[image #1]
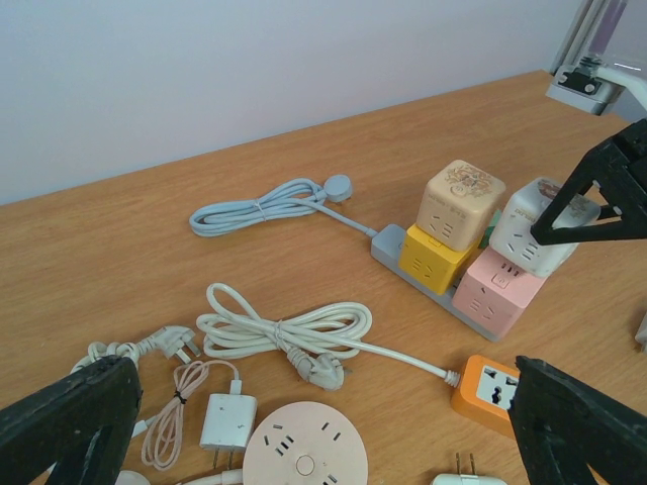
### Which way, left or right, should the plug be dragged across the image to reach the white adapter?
left

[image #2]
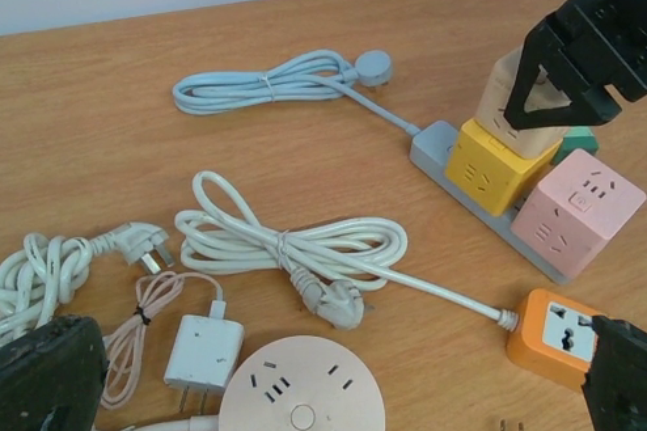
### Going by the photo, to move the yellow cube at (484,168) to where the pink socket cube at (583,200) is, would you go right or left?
right

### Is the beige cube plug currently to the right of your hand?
yes

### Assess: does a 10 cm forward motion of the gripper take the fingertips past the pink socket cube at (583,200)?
no

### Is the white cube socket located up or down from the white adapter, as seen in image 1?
up

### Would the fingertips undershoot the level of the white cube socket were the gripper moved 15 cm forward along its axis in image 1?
yes

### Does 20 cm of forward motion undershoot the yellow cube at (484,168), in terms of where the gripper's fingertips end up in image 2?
yes

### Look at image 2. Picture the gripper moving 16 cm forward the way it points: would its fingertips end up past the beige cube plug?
no

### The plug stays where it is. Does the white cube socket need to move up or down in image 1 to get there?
down

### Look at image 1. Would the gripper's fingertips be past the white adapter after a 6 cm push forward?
no

